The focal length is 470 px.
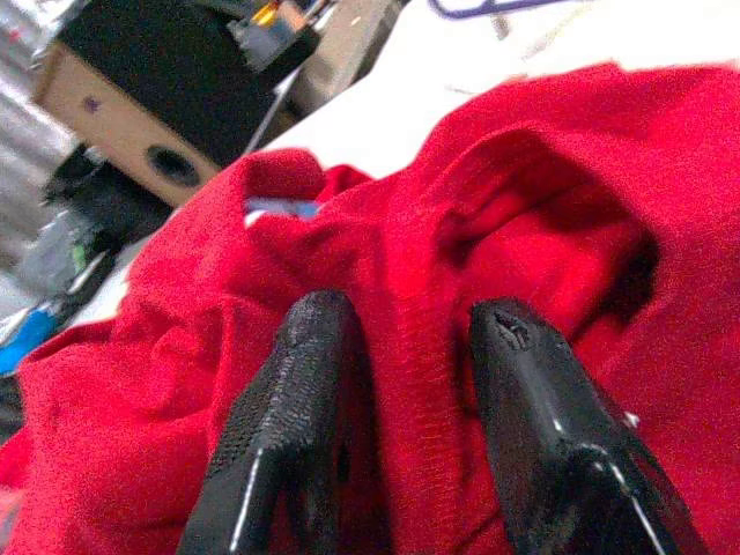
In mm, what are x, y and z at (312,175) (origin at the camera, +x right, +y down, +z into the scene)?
(-19, -31, 143)

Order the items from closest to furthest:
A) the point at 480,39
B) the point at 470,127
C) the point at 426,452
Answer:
the point at 426,452, the point at 470,127, the point at 480,39

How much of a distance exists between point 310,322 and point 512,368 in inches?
1.27

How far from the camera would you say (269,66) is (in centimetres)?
109.8

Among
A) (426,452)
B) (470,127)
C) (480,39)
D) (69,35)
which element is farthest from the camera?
(69,35)

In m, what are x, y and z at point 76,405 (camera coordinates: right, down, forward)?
(-0.064, 0.027, 0.101)

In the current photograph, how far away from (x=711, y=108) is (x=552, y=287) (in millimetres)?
47

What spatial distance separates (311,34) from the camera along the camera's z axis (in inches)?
40.91

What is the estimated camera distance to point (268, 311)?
0.10 metres

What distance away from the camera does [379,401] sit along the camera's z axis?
0.09 m

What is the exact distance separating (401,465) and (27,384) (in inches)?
4.01

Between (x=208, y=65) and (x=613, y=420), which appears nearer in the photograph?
(x=613, y=420)

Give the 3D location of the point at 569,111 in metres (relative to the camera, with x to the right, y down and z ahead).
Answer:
(0.044, -0.037, 0.105)

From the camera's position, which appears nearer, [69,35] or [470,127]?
[470,127]

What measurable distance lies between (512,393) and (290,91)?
43.41 inches

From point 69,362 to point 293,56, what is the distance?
3.587ft

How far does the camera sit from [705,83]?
98mm

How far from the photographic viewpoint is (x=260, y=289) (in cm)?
9.9

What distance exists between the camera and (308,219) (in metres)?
0.10

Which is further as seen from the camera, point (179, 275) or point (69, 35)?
point (69, 35)

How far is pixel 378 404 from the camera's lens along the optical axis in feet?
0.28

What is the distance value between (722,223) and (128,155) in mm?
1072

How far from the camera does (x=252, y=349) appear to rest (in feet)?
0.31
